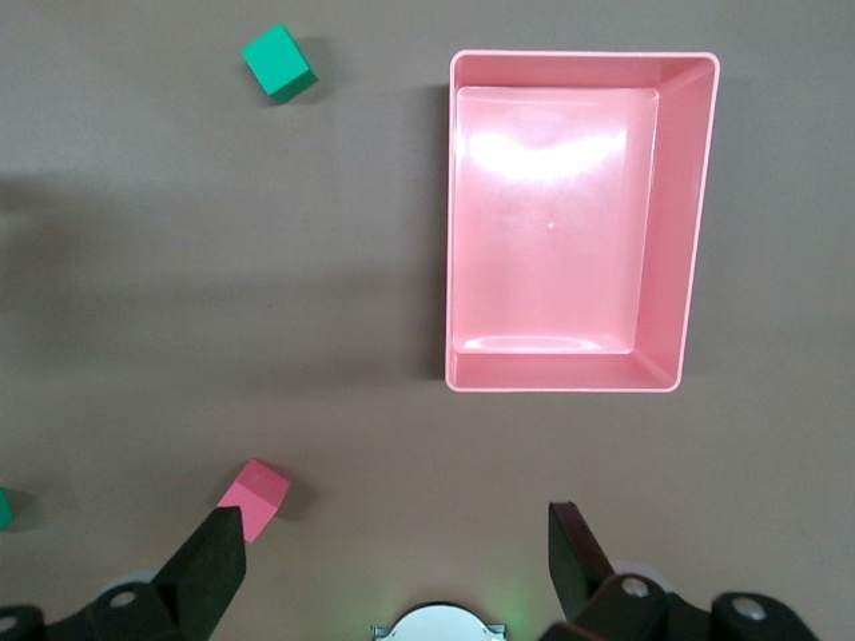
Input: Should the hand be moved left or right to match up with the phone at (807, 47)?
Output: not in view
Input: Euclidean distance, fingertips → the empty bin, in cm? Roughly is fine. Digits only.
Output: 42
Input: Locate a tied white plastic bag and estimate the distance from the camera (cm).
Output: tied white plastic bag not found
